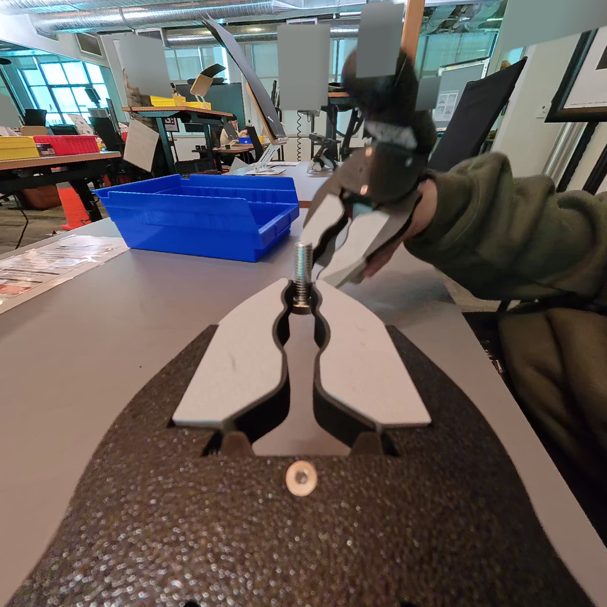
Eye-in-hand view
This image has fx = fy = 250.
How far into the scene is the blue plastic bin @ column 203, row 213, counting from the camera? 38.6 cm.
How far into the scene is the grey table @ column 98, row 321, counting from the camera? 29.2 cm.
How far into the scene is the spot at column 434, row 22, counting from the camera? 468.2 cm.
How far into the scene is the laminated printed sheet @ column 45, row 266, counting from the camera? 41.7 cm.
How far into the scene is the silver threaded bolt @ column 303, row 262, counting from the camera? 12.6 cm.
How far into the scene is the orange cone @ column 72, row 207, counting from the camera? 276.7 cm.
